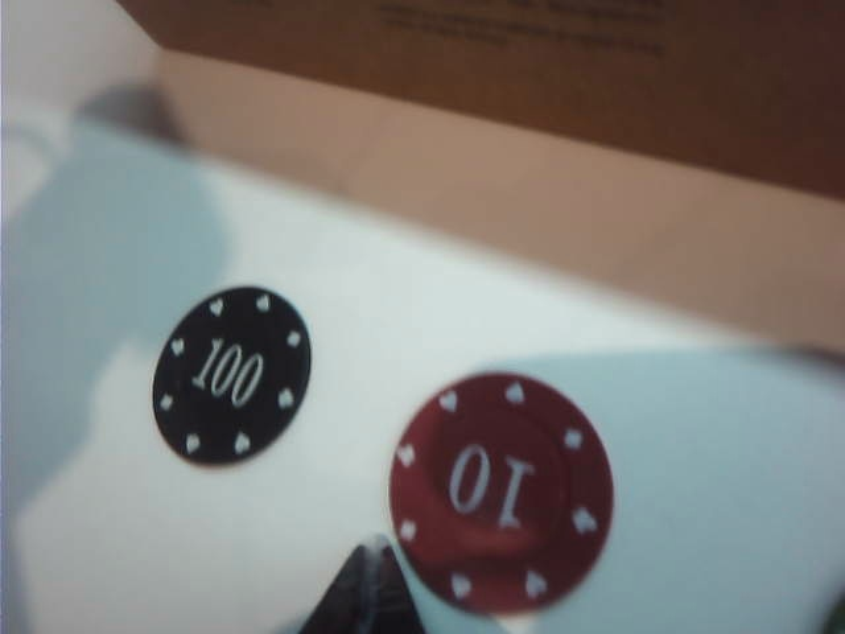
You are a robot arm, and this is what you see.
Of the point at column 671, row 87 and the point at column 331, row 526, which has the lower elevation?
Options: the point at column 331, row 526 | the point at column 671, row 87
the point at column 331, row 526
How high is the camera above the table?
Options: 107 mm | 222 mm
107 mm
